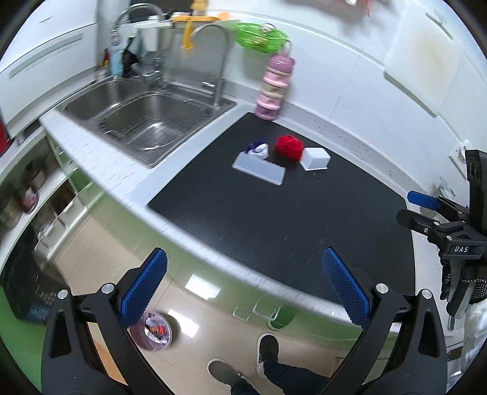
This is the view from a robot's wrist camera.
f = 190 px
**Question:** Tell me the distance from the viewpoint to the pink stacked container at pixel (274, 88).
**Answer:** Roughly 477 millimeters from the viewpoint.

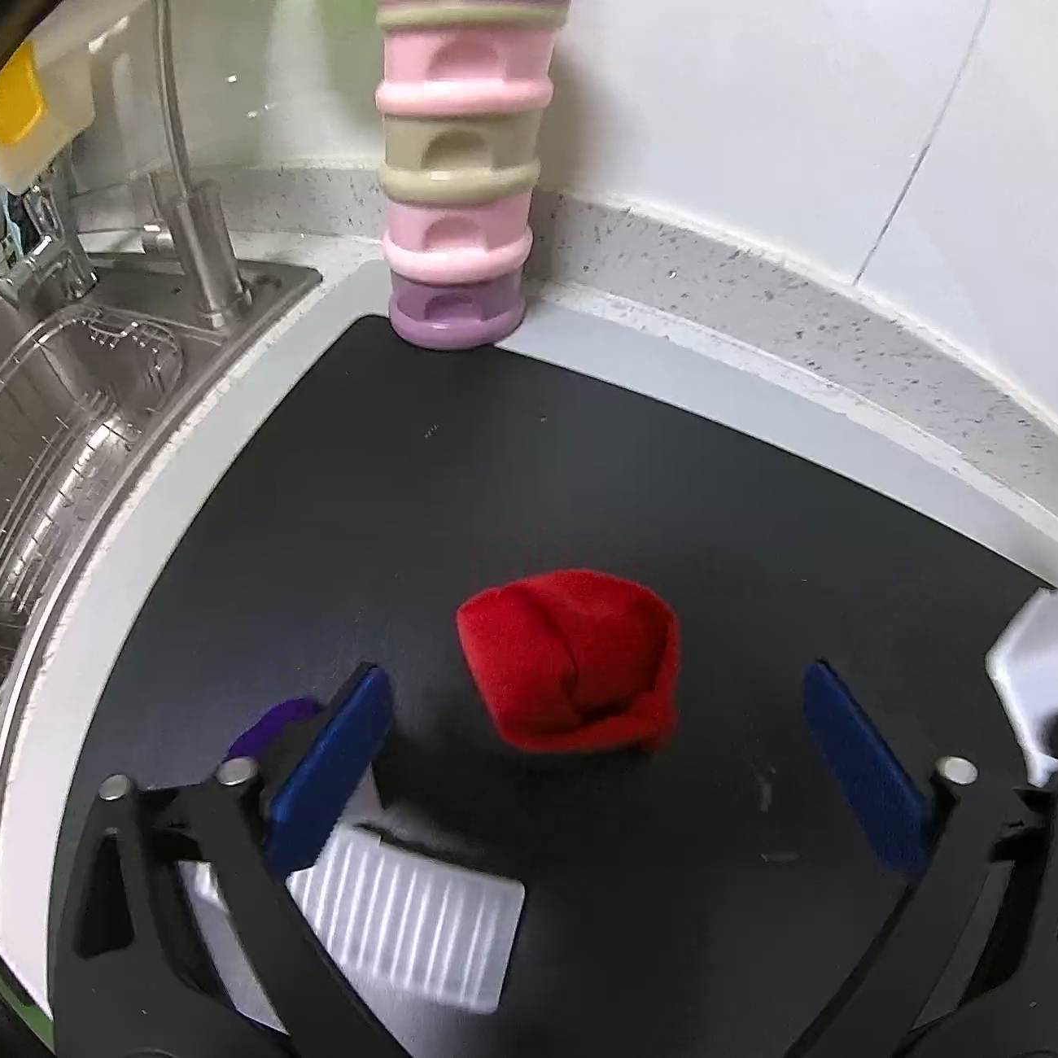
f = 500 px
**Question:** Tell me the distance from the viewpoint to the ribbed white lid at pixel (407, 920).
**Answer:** Roughly 109 millimeters from the viewpoint.

